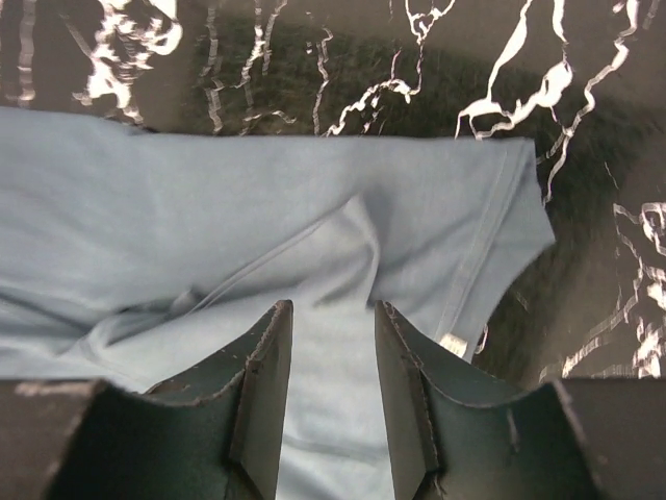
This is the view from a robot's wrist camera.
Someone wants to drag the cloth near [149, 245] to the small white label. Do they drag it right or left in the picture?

right

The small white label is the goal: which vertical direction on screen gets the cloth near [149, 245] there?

down

